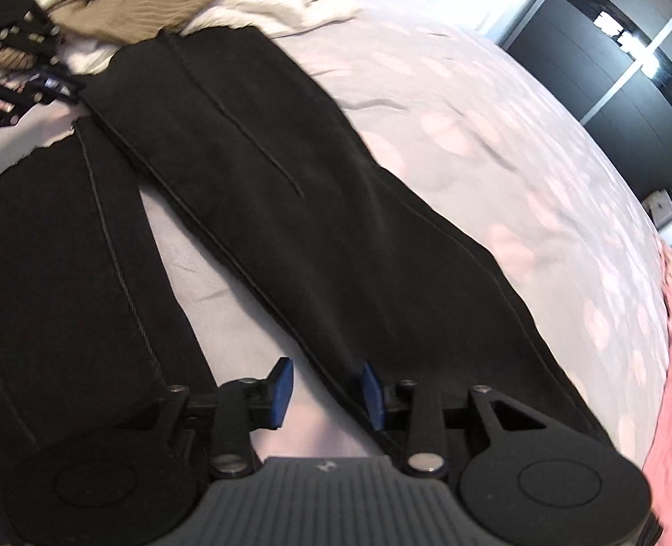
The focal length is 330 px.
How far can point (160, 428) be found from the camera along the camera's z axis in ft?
0.205

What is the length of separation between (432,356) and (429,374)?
12 millimetres

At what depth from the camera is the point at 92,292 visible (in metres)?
0.154

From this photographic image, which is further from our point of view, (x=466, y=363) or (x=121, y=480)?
(x=466, y=363)

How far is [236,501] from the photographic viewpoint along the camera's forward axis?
44 mm

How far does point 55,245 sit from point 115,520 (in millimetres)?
197

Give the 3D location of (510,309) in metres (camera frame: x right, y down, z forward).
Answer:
(0.131, 0.026, 0.226)

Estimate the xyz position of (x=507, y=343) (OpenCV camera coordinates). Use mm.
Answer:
(130, 51, 224)

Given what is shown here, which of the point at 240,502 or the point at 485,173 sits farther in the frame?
the point at 485,173

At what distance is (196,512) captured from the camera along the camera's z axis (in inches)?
1.55

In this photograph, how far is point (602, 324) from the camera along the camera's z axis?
0.353 m

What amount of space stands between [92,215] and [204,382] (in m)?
0.133

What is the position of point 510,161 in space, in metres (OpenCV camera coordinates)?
(0.265, -0.172, 0.438)

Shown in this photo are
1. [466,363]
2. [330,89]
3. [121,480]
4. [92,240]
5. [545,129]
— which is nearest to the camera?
[121,480]

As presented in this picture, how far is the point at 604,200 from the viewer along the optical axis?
2.031 feet

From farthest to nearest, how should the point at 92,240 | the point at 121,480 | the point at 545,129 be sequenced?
the point at 545,129 > the point at 92,240 > the point at 121,480

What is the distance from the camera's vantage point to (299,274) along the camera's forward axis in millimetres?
189

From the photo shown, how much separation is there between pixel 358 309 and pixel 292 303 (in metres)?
0.041

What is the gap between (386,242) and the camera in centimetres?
22.7

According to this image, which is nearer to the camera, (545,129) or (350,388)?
(350,388)

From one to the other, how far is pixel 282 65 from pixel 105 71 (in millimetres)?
187

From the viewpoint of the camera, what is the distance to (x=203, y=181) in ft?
0.656

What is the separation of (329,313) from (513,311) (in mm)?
146
